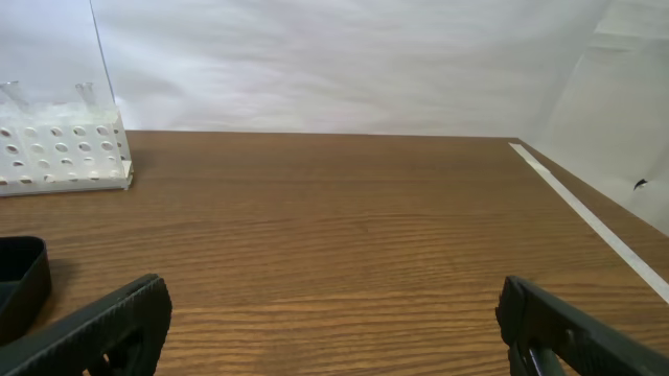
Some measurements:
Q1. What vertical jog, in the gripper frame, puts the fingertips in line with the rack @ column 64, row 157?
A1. down by 7.8 cm

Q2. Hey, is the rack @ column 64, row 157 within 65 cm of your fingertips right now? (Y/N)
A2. Y

